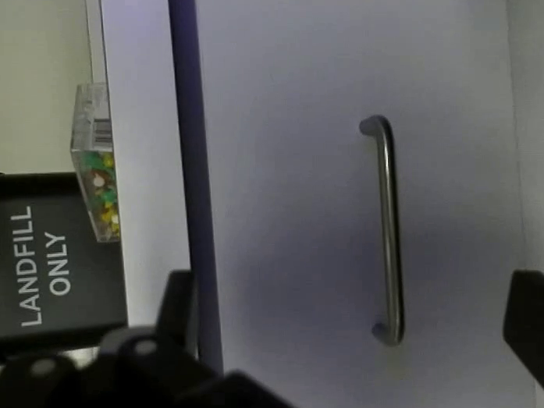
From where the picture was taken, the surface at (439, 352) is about 28.4 centimeters away.
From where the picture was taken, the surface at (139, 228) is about 31.4 centimeters away.
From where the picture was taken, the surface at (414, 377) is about 28.1 centimeters away.
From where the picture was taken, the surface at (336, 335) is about 27.7 centimeters away.
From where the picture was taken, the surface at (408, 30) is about 29.6 centimeters away.
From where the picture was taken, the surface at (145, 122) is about 31.8 centimeters away.
